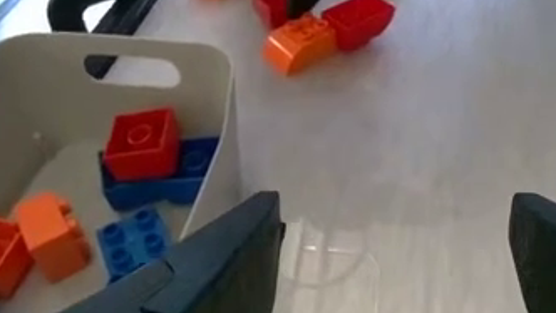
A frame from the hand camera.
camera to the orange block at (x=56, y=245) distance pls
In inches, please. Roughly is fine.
It's about 10 in away.
